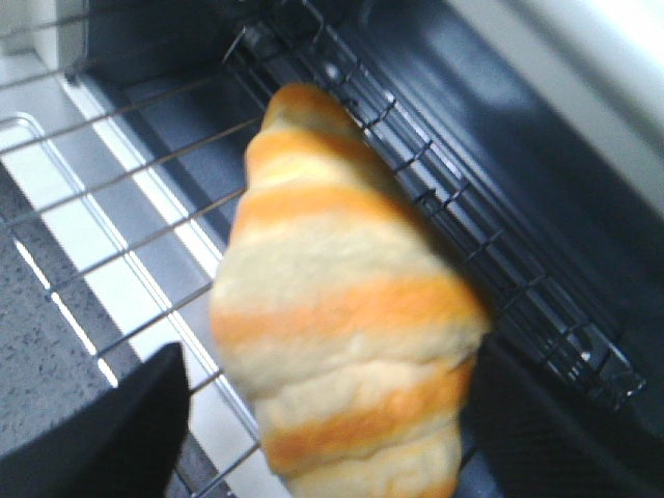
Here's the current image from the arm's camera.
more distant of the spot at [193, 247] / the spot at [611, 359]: The spot at [611, 359].
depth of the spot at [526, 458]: 0.092 meters.
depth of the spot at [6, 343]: 0.209 meters.
